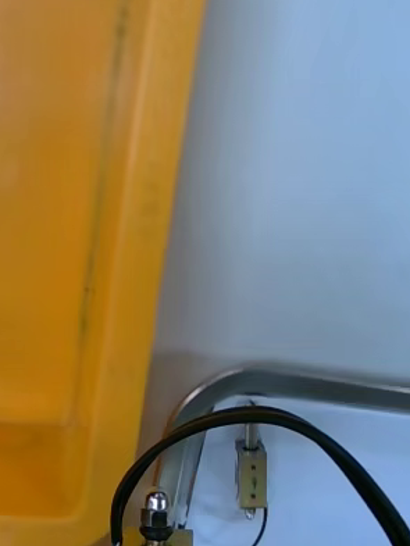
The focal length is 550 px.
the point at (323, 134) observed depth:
25.0 cm
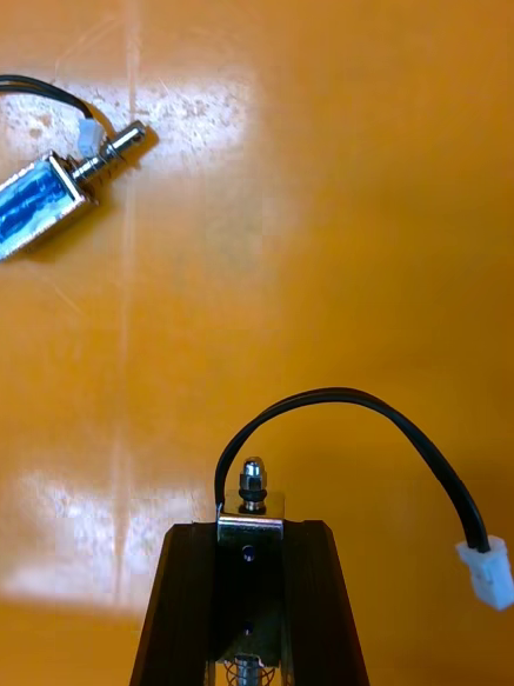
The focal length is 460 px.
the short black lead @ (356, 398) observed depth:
13.6 cm
